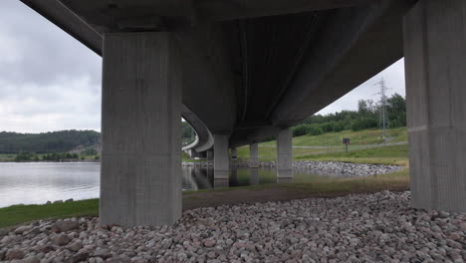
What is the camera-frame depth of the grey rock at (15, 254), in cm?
594.5
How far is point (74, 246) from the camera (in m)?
6.242
